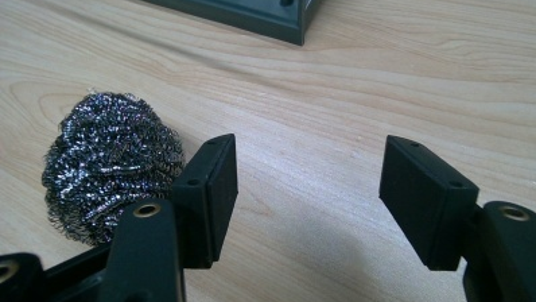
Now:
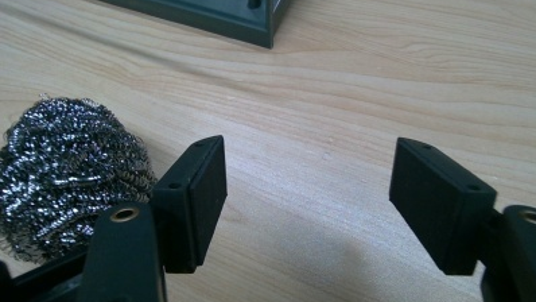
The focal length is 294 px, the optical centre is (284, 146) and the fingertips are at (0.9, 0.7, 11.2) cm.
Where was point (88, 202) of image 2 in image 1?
[129, 190]
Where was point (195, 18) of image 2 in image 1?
[229, 15]
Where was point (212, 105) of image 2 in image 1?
[243, 101]
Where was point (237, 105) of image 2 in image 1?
[267, 101]
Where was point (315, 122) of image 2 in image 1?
[345, 119]
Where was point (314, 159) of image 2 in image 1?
[342, 157]
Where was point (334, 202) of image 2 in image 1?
[361, 201]
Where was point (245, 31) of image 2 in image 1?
[277, 28]
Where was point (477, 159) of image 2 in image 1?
[515, 163]
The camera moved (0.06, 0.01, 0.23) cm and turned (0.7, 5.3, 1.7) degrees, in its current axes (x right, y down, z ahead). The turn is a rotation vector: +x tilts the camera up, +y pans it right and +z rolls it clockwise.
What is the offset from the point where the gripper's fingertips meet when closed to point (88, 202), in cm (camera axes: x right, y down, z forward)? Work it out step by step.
Match in image 1: (129, 190)
Lens distortion: small
With the camera's turn undone = (129, 190) rotated by (-0.7, -5.3, -1.7) degrees = (94, 202)
Parallax in x = 94 − 88 = 6 px, too small to triangulate
Estimated depth ≈ 9.4 cm
Right of the camera = (x − centre x) × depth / focal length = (88 − 284) × 9.4 / 294 = -6.3 cm
Down from the camera = (y − centre y) × depth / focal length = (202 − 146) × 9.4 / 294 = 1.8 cm
From the fingertips = (right, down, depth) − fingertips = (-6.3, 1.8, 9.4) − (0.9, 0.7, 11.2) = (-7.2, 1.1, -1.8) cm
Between the fingers? no
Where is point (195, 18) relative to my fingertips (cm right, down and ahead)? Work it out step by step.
Match in image 1: (229, 15)
Lens distortion: small
With the camera's turn undone = (229, 15) rotated by (-0.7, -5.3, -1.7) degrees = (197, 19)
Parallax in x = 197 − 195 = 2 px, too small to triangulate
Estimated depth ≈ 20.8 cm
Right of the camera ≈ -6.4 cm
Down from the camera ≈ -9.2 cm
From the fingertips = (right, down, depth) − fingertips = (-6.4, -9.2, 20.8) − (0.9, 0.7, 11.2) = (-7.3, -9.9, 9.6) cm
Between the fingers? no
